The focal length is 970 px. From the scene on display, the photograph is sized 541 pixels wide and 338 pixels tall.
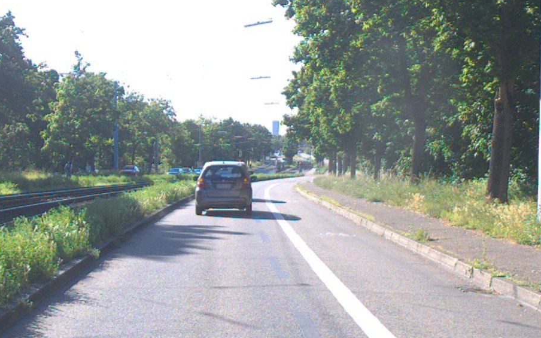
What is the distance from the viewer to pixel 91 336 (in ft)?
27.2

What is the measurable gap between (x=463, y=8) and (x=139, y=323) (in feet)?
51.9

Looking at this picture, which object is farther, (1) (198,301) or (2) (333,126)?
(2) (333,126)

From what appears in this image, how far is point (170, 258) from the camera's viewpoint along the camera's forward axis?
15.0 metres

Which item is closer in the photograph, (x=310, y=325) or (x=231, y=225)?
(x=310, y=325)

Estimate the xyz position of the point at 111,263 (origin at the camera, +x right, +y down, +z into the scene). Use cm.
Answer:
(-237, 133, 1430)

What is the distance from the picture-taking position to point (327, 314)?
9.67 m

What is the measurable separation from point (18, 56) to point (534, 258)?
166 feet

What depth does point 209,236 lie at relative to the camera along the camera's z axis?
19.8 m

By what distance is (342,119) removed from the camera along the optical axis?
48.0m

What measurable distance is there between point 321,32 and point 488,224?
15.3 meters

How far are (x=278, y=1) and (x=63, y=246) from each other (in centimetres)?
2491

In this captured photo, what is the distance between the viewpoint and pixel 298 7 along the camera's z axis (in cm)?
3484

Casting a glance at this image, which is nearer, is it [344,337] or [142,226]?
[344,337]

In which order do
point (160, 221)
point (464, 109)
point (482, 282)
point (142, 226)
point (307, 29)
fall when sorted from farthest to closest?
point (464, 109) → point (307, 29) → point (160, 221) → point (142, 226) → point (482, 282)

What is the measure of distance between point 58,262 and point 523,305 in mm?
5743

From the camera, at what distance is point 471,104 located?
3918 centimetres

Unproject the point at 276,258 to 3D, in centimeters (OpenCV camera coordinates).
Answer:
(10, 134, 1518)

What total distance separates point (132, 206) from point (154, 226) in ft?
3.70

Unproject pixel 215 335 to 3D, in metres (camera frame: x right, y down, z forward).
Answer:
(-0.48, 1.39, 8.46)

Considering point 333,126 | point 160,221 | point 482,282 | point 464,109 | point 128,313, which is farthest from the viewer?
point 333,126

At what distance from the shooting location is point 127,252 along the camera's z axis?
1602 cm

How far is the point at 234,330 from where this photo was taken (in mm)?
8691
